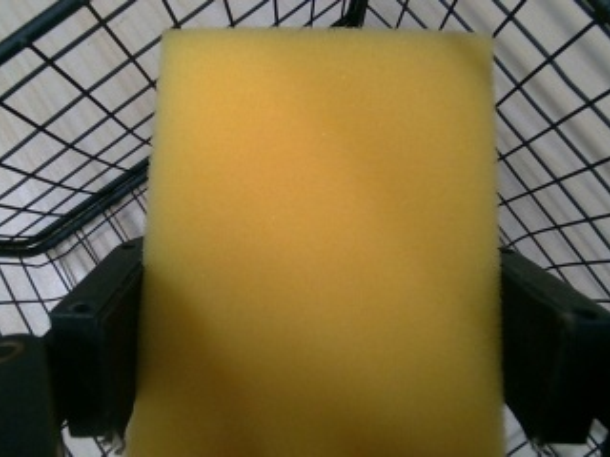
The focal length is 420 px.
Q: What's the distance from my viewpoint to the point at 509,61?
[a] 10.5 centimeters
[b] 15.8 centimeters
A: [b] 15.8 centimeters
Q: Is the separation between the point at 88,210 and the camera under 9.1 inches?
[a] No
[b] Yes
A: [b] Yes
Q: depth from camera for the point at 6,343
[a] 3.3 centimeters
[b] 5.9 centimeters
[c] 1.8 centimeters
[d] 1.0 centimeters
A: [b] 5.9 centimeters
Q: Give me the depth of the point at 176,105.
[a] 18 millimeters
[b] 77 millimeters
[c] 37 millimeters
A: [b] 77 millimeters
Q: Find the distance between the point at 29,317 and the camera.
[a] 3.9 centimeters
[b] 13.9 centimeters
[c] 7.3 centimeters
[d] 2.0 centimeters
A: [b] 13.9 centimeters
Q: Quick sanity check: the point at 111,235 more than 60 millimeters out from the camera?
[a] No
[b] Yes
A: [b] Yes
